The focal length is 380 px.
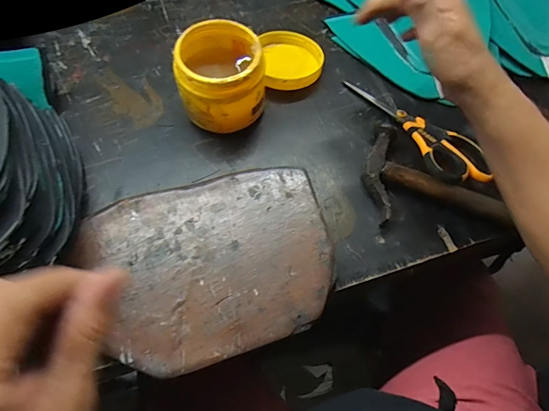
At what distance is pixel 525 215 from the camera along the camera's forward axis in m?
0.323

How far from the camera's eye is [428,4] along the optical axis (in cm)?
30.0

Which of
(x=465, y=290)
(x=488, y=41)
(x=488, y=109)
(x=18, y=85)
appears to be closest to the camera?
(x=488, y=109)

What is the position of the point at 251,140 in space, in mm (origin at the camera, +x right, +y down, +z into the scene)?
(-27, -77, 447)

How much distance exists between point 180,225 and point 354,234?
0.585 feet

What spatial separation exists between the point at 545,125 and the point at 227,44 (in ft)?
1.075

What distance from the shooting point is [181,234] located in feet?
1.213

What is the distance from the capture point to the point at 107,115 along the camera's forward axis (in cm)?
44.6

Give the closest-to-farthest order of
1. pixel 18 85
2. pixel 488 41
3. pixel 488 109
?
pixel 488 109 → pixel 18 85 → pixel 488 41

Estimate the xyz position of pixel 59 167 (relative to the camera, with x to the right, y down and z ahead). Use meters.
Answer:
(-0.202, -0.035, 0.358)

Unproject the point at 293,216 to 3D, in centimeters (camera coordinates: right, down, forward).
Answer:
(2.0, 1.1, 38.5)

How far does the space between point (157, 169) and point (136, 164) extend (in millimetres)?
23

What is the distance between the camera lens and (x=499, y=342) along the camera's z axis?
0.506 m

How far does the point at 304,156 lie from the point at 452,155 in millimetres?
164

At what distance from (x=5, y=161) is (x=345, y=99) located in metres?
0.363

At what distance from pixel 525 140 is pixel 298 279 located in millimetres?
224

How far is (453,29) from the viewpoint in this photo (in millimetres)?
306

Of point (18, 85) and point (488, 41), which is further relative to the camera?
point (488, 41)

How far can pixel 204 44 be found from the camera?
434 mm

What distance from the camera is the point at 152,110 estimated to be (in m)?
0.455

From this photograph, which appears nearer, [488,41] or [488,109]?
[488,109]

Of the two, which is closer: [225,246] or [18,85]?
[225,246]

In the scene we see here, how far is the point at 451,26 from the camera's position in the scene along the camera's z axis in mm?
306
